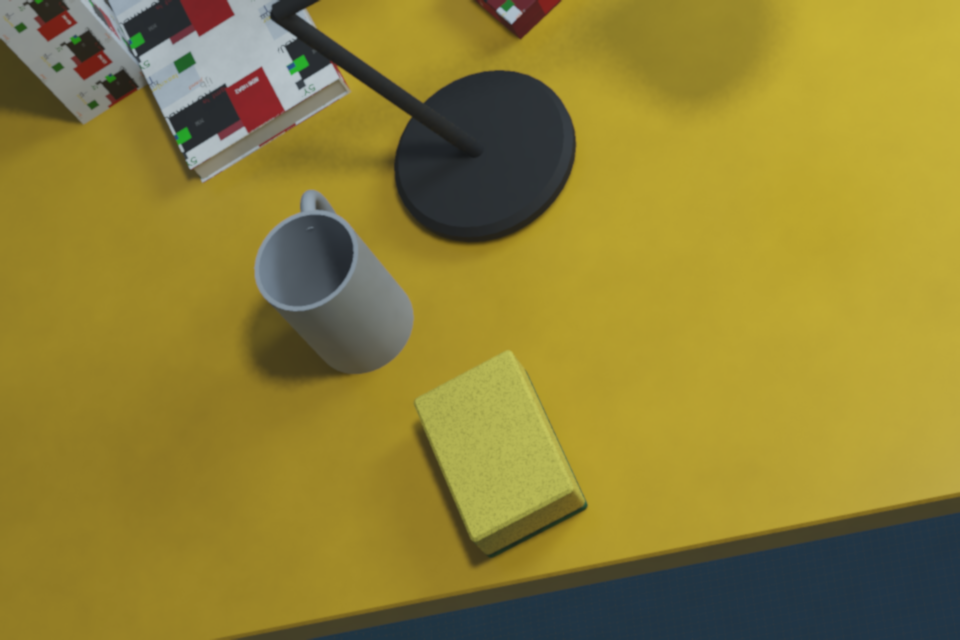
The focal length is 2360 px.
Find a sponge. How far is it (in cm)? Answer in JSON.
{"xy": [499, 454], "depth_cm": 148.9}
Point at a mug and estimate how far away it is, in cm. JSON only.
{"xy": [315, 270], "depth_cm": 158.6}
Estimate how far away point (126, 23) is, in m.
1.754
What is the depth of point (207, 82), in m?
1.706
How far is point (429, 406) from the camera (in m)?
1.519
